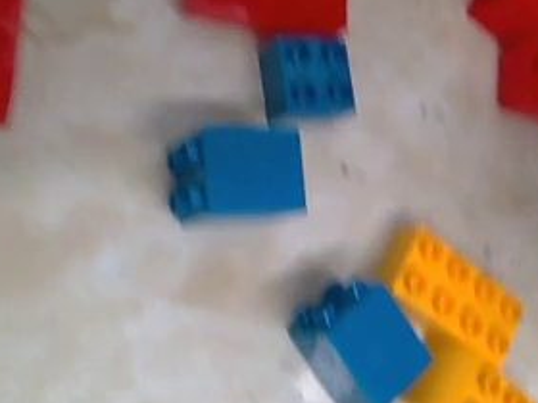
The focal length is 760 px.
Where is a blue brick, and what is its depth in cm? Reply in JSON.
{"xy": [356, 338], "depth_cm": 27.6}
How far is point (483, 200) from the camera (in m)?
0.355
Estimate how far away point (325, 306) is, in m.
0.283
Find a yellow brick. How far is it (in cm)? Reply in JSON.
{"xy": [429, 279], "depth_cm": 31.0}
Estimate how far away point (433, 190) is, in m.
0.343
